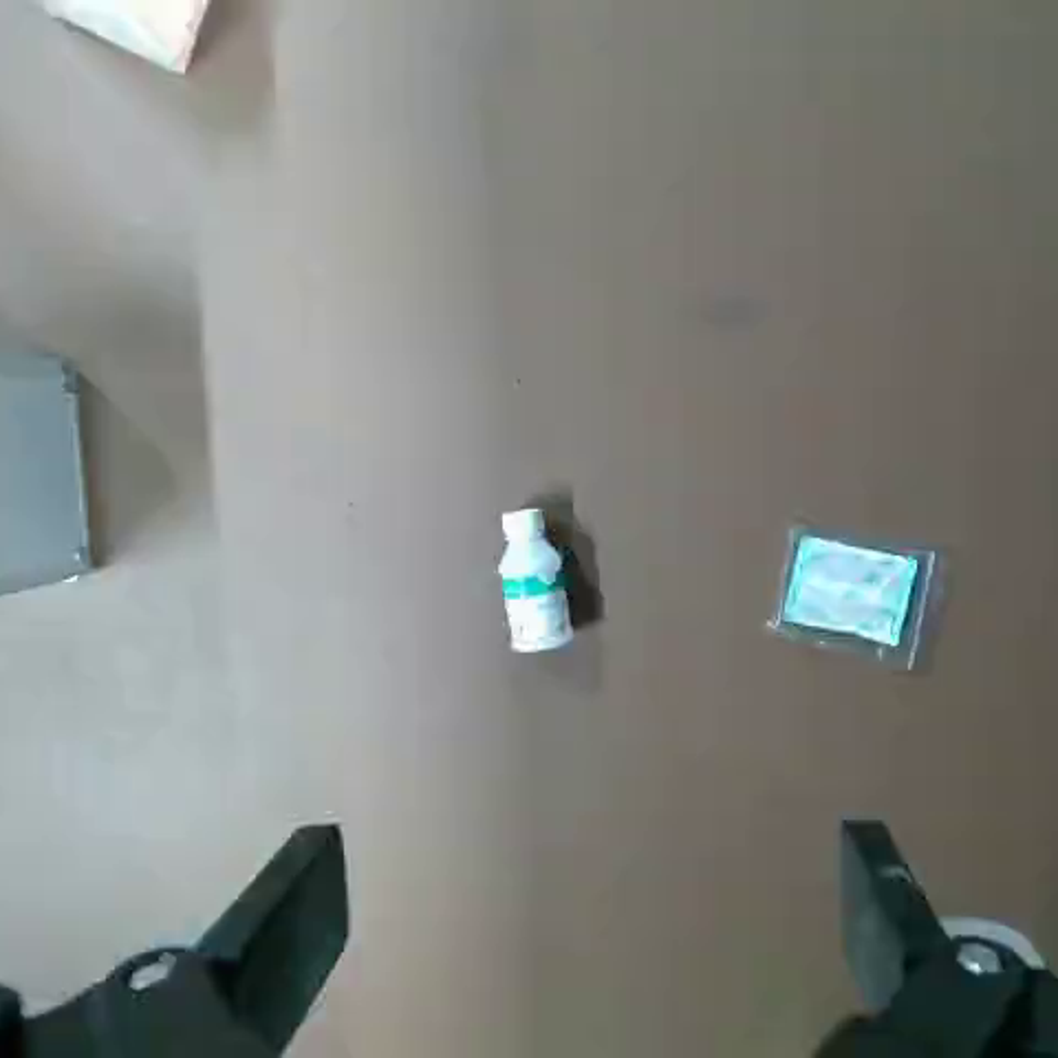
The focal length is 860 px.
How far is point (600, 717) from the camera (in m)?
0.655
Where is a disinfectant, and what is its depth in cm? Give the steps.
Pixel: (534, 583)
Edges: (521, 510), (542, 649)
Size in pixels = √((542 − 521)² + (649 − 510)²) = 141 px
Physical size ≈ 10.0 cm
Depth = focal length × physical size ÷ size in pixels = 860 × 10.0 ÷ 141 = 61.0 cm
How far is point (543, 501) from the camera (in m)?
0.636
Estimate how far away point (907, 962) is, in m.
0.103
